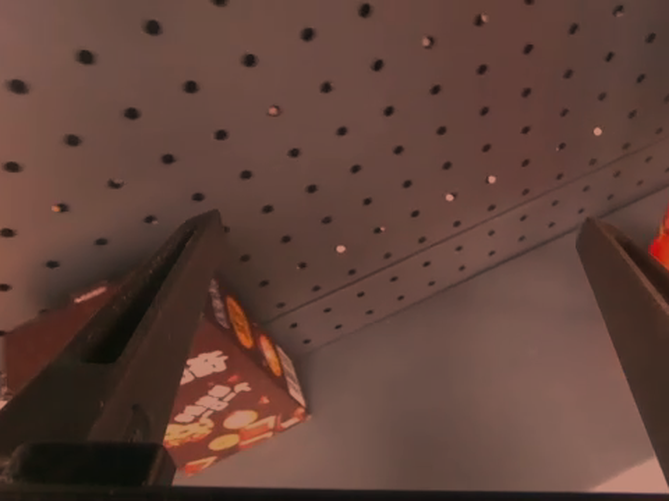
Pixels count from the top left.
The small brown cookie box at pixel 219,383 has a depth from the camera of 0.24 m.
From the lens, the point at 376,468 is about 0.28 m away.
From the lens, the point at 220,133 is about 0.20 m away.
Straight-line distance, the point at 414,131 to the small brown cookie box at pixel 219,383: 0.16 m.
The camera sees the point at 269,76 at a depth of 0.18 m.
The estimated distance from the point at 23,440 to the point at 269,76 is 0.15 m.
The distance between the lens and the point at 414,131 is 0.23 m.
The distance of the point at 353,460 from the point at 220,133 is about 0.21 m.
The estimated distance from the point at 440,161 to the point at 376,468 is 0.19 m.
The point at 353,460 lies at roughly 0.29 m from the camera.
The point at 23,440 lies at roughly 0.07 m from the camera.
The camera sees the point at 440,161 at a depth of 0.25 m.
